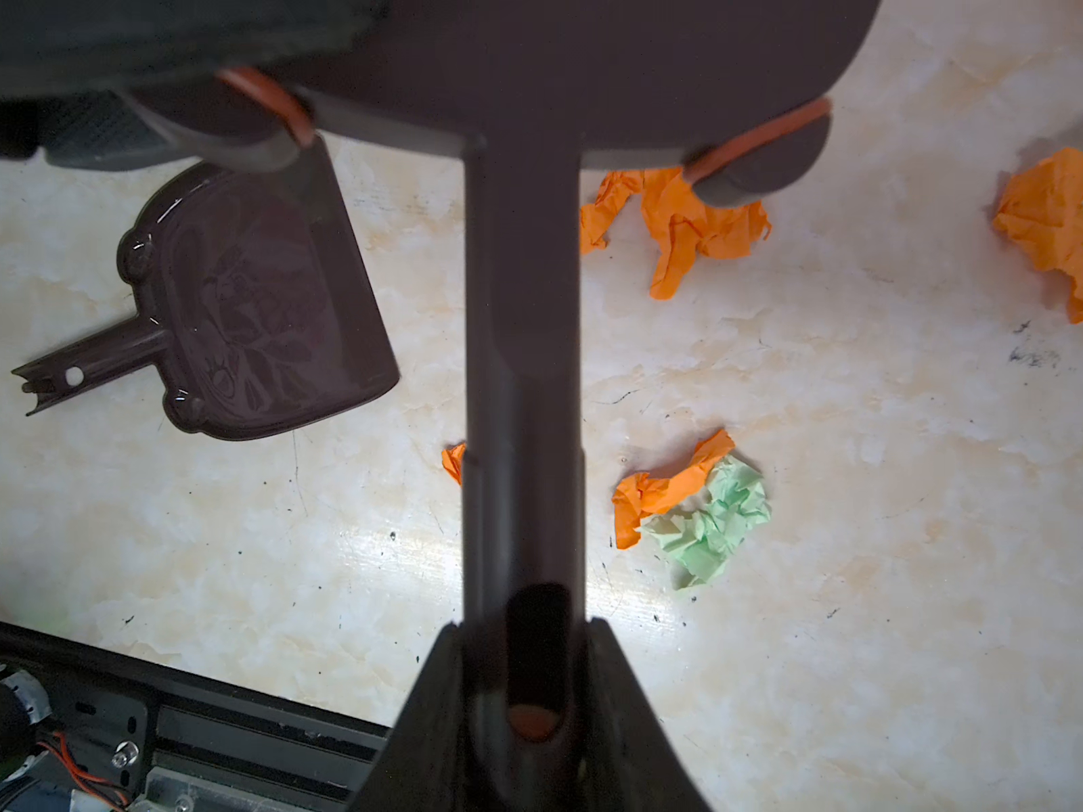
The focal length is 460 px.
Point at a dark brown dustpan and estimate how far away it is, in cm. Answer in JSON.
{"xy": [256, 328], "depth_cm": 29.8}
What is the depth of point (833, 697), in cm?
27.4
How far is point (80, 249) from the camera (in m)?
0.313
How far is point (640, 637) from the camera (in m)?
0.285
